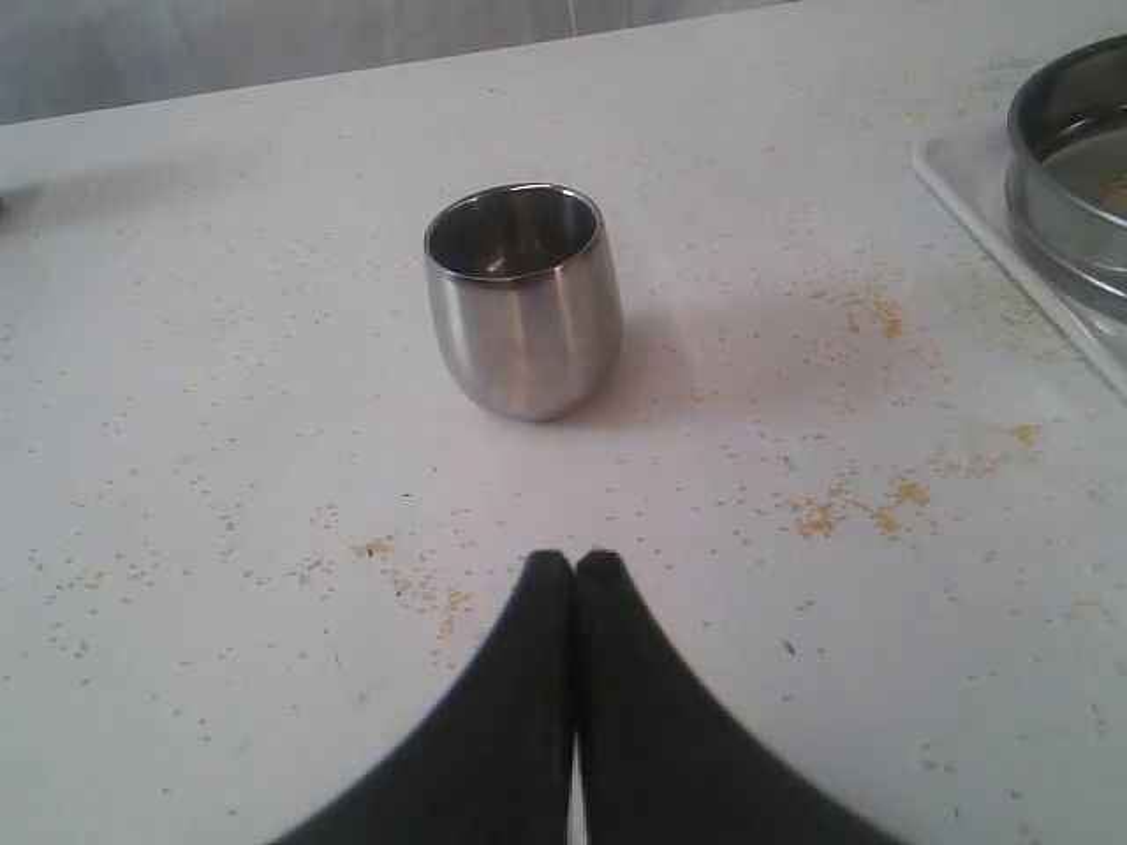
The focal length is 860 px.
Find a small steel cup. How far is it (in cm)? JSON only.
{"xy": [525, 307], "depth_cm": 30.7}
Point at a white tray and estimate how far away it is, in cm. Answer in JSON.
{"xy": [960, 166], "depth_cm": 46.2}
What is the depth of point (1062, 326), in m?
0.358
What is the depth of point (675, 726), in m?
0.075
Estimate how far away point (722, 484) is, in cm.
31.6
